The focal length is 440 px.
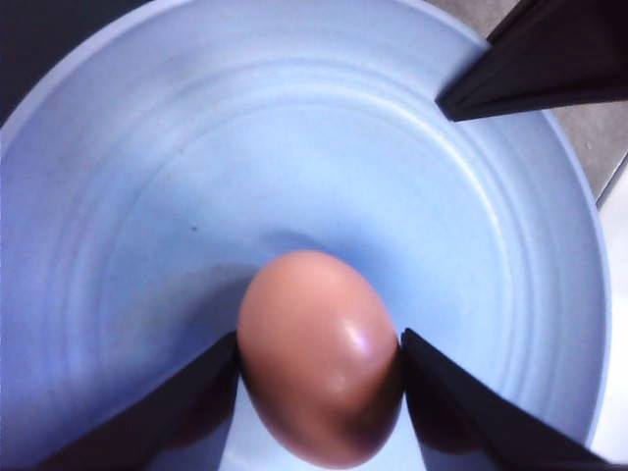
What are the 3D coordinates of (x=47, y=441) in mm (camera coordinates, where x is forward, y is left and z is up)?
(109, 68, -50)

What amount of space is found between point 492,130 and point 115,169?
12.6 cm

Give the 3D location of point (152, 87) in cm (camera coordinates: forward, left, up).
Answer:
(12.2, 4.7, 4.0)

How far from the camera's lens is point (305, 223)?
15.1cm

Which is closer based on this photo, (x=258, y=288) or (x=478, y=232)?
(x=258, y=288)

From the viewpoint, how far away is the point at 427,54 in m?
0.14

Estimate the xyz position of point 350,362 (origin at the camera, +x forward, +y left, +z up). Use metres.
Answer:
(0.104, -0.006, -0.030)

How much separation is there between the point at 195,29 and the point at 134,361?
0.309ft

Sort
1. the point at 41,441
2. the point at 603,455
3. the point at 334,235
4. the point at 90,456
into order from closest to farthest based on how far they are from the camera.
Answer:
1. the point at 90,456
2. the point at 41,441
3. the point at 334,235
4. the point at 603,455

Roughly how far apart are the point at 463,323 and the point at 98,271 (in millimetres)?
124

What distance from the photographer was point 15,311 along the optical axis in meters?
0.11

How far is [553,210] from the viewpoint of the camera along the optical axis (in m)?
0.16

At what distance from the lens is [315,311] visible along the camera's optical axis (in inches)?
4.26

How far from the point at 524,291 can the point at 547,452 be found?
0.359 ft

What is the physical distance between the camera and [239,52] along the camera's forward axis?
0.13m

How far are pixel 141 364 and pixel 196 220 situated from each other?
4.5cm

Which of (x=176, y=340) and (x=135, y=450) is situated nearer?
(x=135, y=450)

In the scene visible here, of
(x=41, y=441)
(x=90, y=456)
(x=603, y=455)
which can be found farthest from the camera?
(x=603, y=455)

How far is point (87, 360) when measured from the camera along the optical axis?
122 mm

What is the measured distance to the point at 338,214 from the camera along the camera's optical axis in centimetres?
15.5

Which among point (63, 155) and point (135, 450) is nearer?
point (135, 450)

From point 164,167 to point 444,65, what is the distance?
9.4 cm

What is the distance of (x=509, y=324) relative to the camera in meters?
0.17
